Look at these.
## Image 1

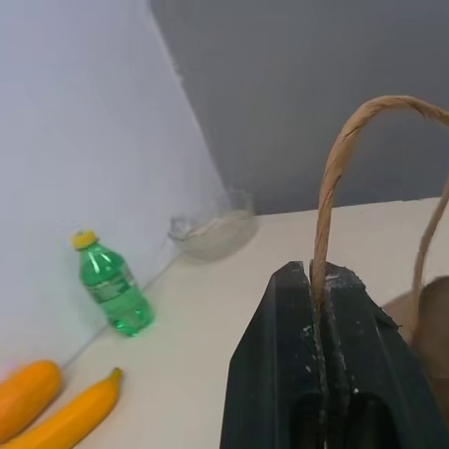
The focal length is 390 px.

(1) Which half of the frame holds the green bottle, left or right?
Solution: left
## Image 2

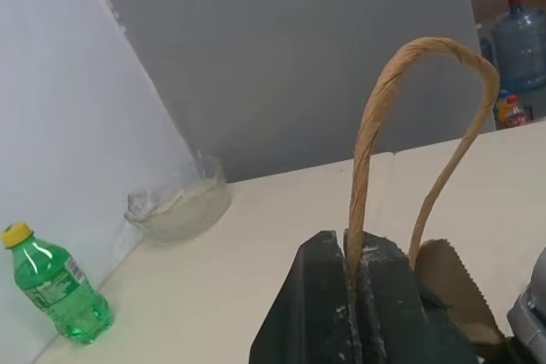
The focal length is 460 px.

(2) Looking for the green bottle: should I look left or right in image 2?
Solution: left
